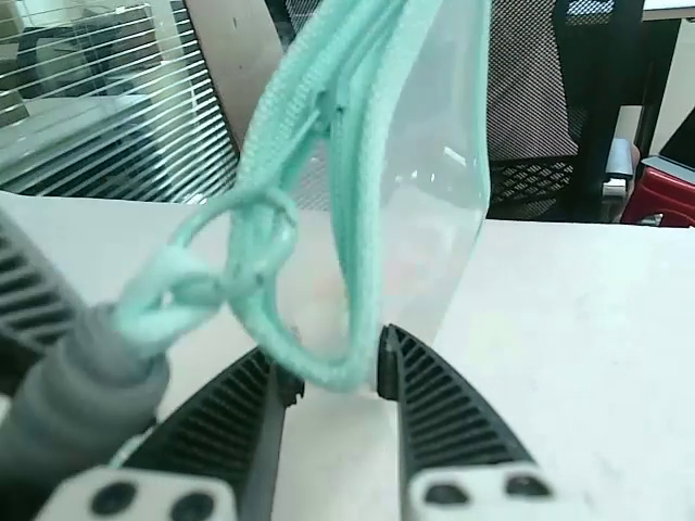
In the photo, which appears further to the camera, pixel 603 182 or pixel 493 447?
pixel 603 182

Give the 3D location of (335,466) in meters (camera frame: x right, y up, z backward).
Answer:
(-0.015, -0.122, -0.291)

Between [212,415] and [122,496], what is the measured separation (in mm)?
22

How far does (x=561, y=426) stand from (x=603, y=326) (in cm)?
10.7

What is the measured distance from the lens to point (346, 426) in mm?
315

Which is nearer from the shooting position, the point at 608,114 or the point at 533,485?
the point at 533,485

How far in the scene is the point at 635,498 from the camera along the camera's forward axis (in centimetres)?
25.9

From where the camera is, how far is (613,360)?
1.122 feet

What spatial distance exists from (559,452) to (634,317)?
0.146 m

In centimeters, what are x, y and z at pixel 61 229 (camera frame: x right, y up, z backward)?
(-37.0, 3.9, -60.9)

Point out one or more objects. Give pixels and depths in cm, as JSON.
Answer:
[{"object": "dark chair", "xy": [543, 98], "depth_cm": 68.1}]

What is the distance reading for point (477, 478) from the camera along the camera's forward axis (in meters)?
0.079

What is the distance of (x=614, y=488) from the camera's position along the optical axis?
0.867 feet

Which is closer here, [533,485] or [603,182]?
[533,485]

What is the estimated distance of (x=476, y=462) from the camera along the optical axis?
0.087 m

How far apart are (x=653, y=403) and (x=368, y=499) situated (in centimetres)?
18.8

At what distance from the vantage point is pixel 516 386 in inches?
12.99

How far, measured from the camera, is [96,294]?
472 mm
